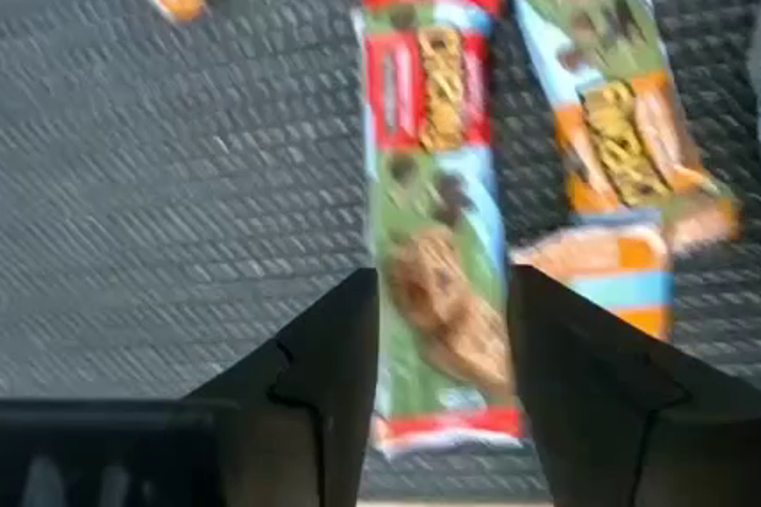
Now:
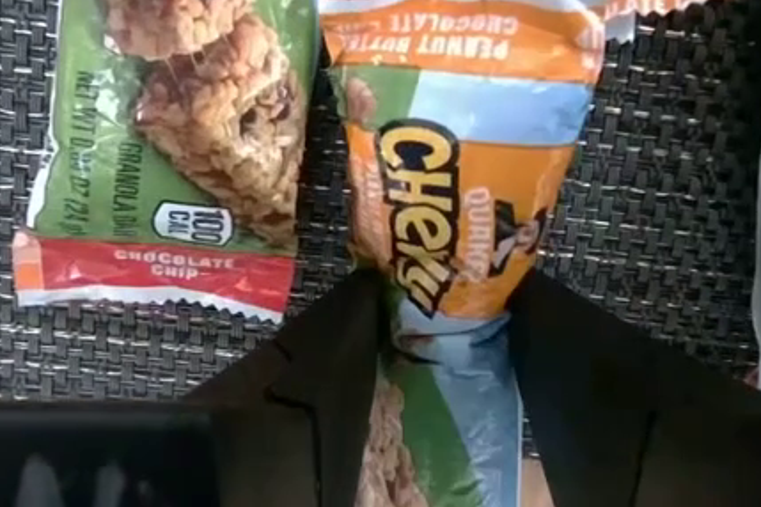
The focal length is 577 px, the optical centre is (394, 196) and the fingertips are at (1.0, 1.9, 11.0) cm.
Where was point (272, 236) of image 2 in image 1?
[500, 396]
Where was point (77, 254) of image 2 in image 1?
[407, 423]
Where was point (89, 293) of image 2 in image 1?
[416, 441]
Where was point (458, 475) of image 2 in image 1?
out of view
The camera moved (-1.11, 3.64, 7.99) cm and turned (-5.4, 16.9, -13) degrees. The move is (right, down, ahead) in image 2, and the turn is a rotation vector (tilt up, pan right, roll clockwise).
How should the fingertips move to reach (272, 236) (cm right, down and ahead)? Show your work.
Match in image 1: (500, 396)
Lens distortion: small
Corrected for the turn = (500, 396) rotated by (5.4, -16.9, 13) degrees = (289, 336)
Shift in y = 336 - 236 = 100 px
Pixels from centre = 336 - 196 = 140 px
Depth = (focal length * move down - pixels from centre * move ahead) / shift = (577 * 3.64 - 140 * 7.99) / 100 = (2100.28 - 1118.6) / 100 = 981.68 / 100 = 9.8 cm
Right of the camera = (x - centre x) * depth / focal length = (272 - 394) * 9.8 / 577 = -2.1 cm
Down from the camera = (y - centre y) * depth / focal length = (236 - 196) * 9.8 / 577 = 0.7 cm
Offset = (right, down, depth) - fingertips = (-2.1, 0.7, 9.8) - (1.0, 1.9, 11.0) = (-3.1, -1.2, -1.2) cm
Between the fingers? maybe
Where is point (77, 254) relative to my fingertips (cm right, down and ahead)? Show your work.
Match in image 1: (407, 423)
Lens distortion: small
Corrected for the turn = (407, 423) rotated by (5.4, -16.9, 13) degrees = (189, 349)
Shift in x = 189 - 77 = 112 px
Pixels from centre = 189 - 394 = -205 px
Depth = (focal length * move right - pixels from centre * move ahead) / shift = (577 * (-1.11) - (-205) * 7.99) / 112 = (-640.47 - (-1637.95)) / 112 = 997.48 / 112 = 8.9 cm
Right of the camera = (x - centre x) * depth / focal length = (77 - 394) * 8.9 / 577 = -4.9 cm
Down from the camera = (y - centre y) * depth / focal length = (254 - 196) * 8.9 / 577 = 0.9 cm
Offset = (right, down, depth) - fingertips = (-4.9, 0.9, 8.9) - (1.0, 1.9, 11.0) = (-5.9, -1.0, -2.1) cm
Between the fingers? no
